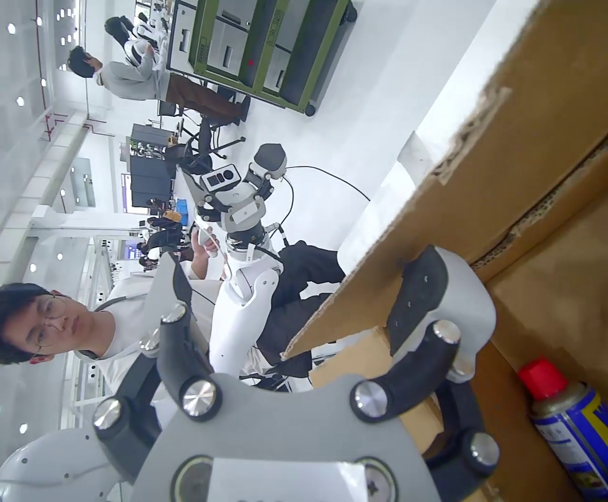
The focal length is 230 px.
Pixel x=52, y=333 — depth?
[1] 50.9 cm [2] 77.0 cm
1

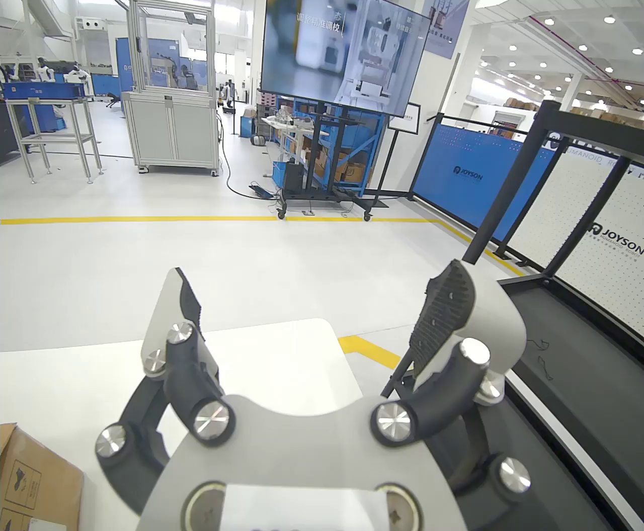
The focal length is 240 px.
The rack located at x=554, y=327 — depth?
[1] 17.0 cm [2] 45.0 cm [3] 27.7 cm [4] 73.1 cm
2

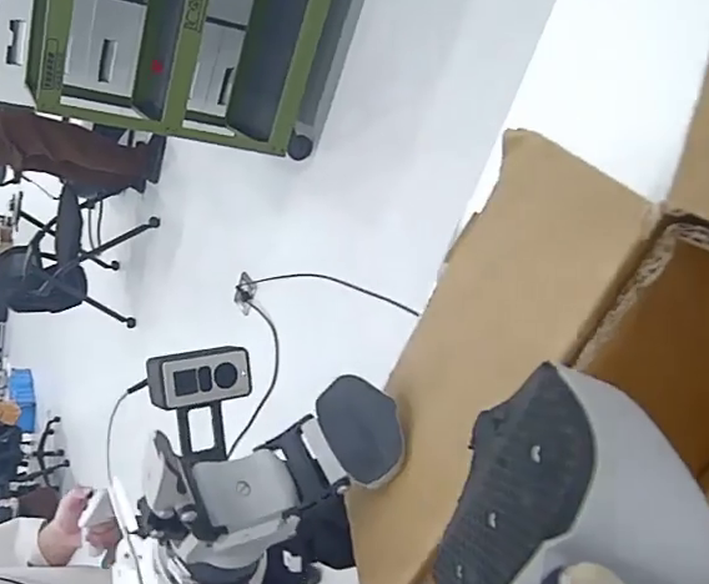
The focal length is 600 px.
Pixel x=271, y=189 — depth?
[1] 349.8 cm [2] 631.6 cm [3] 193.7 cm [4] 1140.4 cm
3

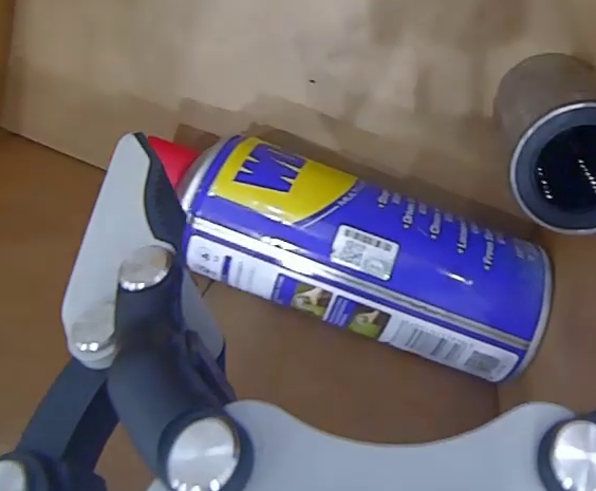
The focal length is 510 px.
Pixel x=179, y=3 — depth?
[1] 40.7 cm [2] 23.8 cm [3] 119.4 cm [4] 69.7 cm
2

